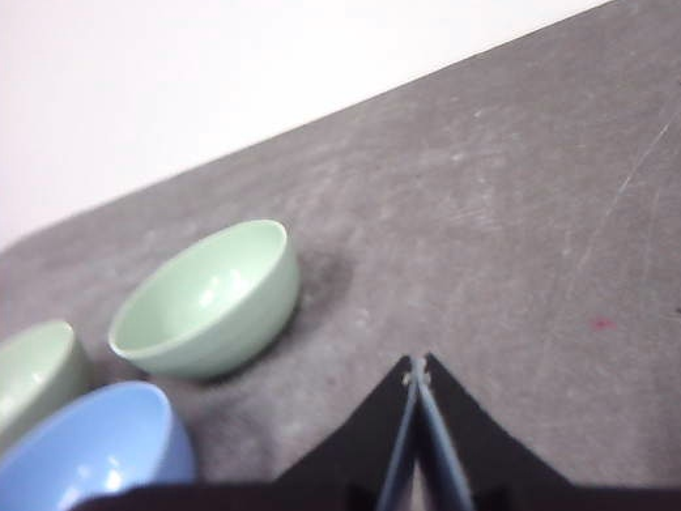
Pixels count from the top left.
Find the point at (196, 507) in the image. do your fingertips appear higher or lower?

higher

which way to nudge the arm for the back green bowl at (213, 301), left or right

left

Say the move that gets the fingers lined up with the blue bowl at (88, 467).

19.0 cm to the left and 16.4 cm down

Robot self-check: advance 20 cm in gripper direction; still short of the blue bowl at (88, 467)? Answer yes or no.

no

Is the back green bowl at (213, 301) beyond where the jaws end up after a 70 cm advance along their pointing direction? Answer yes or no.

no

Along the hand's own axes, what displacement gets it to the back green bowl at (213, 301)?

16.0 cm to the left, 12.8 cm down and 30.6 cm forward

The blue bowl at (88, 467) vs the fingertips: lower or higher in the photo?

lower

